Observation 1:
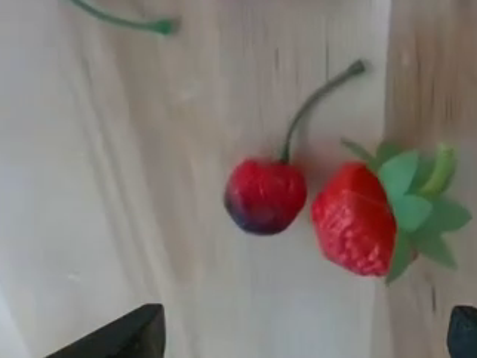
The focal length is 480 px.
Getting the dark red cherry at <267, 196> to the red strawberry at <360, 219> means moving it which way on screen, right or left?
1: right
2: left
1

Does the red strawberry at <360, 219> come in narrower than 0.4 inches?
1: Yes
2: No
2

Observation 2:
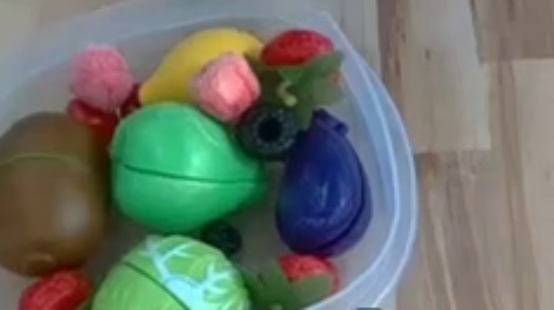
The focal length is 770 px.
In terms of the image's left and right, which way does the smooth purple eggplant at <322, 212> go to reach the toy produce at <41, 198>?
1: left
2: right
1

